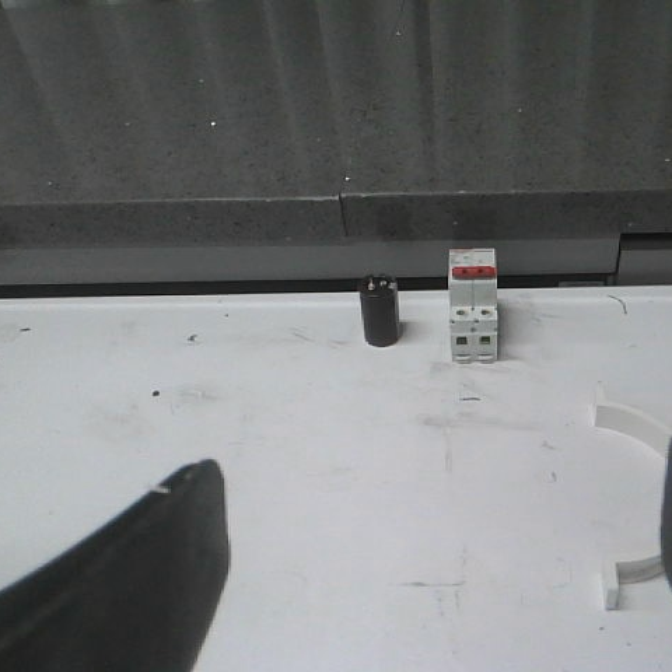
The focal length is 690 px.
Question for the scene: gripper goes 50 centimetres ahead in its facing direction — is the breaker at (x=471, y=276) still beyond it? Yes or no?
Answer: No.
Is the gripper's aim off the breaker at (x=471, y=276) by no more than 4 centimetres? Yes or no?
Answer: No.
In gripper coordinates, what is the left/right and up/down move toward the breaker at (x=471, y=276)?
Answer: Right: 1.9 centimetres and down: 7.3 centimetres.
